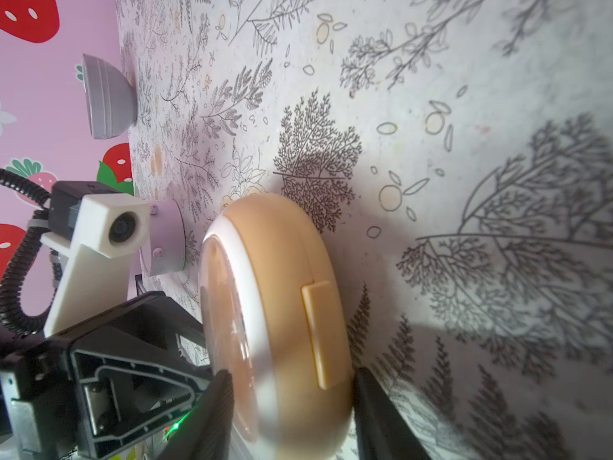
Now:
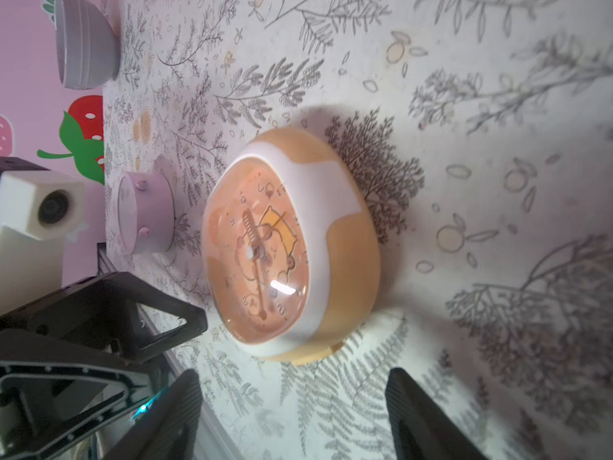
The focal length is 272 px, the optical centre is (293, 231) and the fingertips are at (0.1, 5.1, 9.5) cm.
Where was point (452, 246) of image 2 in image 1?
[393, 205]
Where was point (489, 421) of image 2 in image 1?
[453, 385]
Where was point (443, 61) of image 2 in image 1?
[359, 27]
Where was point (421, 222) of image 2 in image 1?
[365, 188]
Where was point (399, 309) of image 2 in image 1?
[359, 280]
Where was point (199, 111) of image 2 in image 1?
[192, 134]
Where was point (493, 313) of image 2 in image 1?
[438, 265]
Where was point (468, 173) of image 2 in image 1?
[395, 127]
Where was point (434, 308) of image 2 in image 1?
[387, 272]
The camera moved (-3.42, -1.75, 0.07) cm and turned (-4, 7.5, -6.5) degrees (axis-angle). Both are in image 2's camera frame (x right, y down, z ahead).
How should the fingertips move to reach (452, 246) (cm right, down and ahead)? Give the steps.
In image 1: (393, 205)
Lens distortion: small
Corrected for the turn = (393, 205) rotated by (4, -7.5, 6.5) degrees = (358, 196)
Disparity in x = 358 - 452 = -94 px
Pixels from centre = 358 - 293 = 65 px
Depth = (focal length * move right - pixels from centre * move ahead) / disparity = (272 * (-3.42) - 65 * 0.07) / (-94) = (-930.24 - 4.55) / (-94) = -934.79 / (-94) = 9.9 cm
Right of the camera = (x - centre x) * depth / focal length = (452 - 293) * 9.9 / 272 = 5.8 cm
Down from the camera = (y - centre y) * depth / focal length = (246 - 231) * 9.9 / 272 = 0.5 cm
Offset = (right, down, depth) - fingertips = (5.8, 0.5, 9.9) - (0.1, 5.1, 9.5) = (5.7, -4.6, 0.4) cm
Between the fingers? no
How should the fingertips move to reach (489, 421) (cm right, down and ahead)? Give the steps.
In image 1: (453, 385)
Lens distortion: small
Corrected for the turn = (453, 385) rotated by (4, -7.5, 6.5) degrees = (388, 366)
Disparity in x = 388 - 489 = -101 px
Pixels from centre = 388 - 293 = 95 px
Depth = (focal length * move right - pixels from centre * move ahead) / disparity = (272 * (-3.42) - 95 * 0.07) / (-101) = (-930.24 - 6.65) / (-101) = -936.89 / (-101) = 9.3 cm
Right of the camera ~ 6.7 cm
Down from the camera ~ 6.1 cm
Offset = (right, down, depth) - fingertips = (6.7, 6.1, 9.3) - (0.1, 5.1, 9.5) = (6.6, 1.0, -0.2) cm
Between the fingers? no
